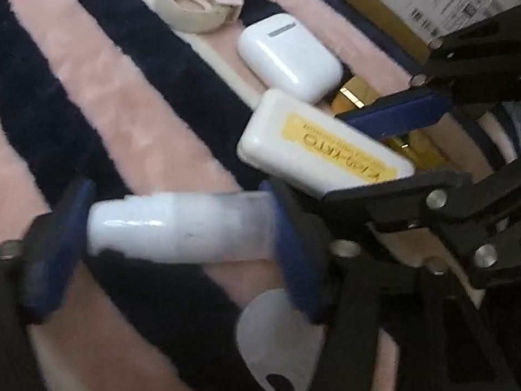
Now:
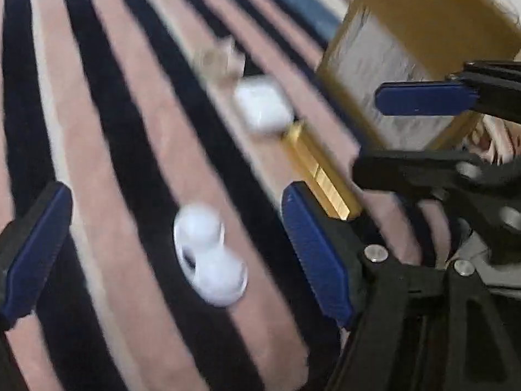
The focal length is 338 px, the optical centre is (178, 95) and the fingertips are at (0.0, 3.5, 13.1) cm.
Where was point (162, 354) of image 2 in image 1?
out of view
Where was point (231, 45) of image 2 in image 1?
out of view
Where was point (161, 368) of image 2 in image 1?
out of view
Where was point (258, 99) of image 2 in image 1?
[282, 44]
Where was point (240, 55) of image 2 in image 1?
out of view
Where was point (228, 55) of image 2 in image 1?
out of view
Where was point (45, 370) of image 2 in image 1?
out of view
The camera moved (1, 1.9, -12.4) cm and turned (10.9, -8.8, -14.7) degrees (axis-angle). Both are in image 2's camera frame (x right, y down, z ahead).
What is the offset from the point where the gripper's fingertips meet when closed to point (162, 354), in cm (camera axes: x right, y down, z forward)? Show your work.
In image 1: out of view, so can't triangulate
Estimated depth ≈ 14.1 cm
Right of the camera ≈ -0.8 cm
Down from the camera ≈ 13.8 cm
Offset = (right, down, depth) − fingertips = (-0.8, 13.8, 14.1) − (0.0, 3.5, 13.1) = (-0.8, 10.3, 1.0) cm
Between the fingers? no
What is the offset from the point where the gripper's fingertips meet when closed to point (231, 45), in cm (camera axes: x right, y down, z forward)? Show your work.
In image 1: out of view, so can't triangulate
Estimated depth ≈ 31.7 cm
Right of the camera ≈ 5.1 cm
Down from the camera ≈ -4.8 cm
Offset = (right, down, depth) − fingertips = (5.1, -4.8, 31.7) − (0.0, 3.5, 13.1) = (5.1, -8.3, 18.6) cm
Between the fingers? no
